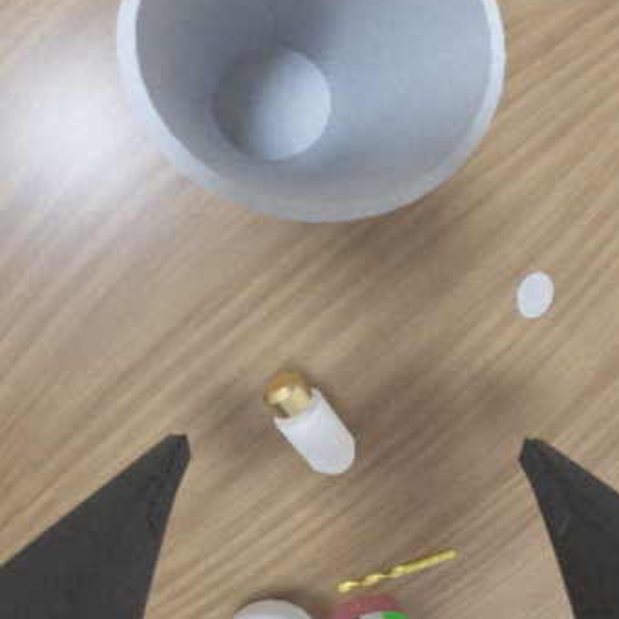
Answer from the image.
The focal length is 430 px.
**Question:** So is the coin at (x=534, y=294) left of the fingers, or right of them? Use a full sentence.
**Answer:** To grasp the coin at (x=534, y=294), the jaws have to slide right.

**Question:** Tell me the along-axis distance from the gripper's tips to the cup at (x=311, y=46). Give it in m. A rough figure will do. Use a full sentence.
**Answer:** Ignoring sideways offset, the cup at (x=311, y=46) is ahead of the fingertips along the gripper's axis by 0.05 metres.

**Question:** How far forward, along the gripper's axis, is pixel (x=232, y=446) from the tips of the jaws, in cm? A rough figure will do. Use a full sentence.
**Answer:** The axial distance from the jaws to pixel (x=232, y=446) is 5 centimetres.

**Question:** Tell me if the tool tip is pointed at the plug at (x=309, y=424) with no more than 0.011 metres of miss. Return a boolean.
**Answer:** False

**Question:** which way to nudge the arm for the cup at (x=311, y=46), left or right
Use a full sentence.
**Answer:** The lateral correction needed for the cup at (x=311, y=46) is to the left.

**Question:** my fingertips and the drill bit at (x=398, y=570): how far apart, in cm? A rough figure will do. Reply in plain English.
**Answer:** Straight-line range from the fingertips to the drill bit at (x=398, y=570): 17 centimetres.

